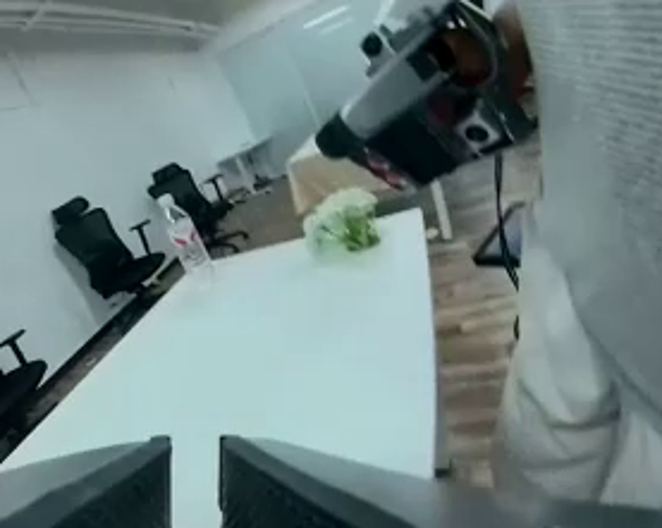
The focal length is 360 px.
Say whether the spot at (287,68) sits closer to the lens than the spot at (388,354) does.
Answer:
No.
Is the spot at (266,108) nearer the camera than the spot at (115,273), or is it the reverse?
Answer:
Going with the spot at (115,273).
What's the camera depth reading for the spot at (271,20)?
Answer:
Roughly 4.66 m.
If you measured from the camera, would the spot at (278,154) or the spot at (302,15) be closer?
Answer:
The spot at (302,15).
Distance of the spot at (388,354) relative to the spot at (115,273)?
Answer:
It's about 2.69 m.
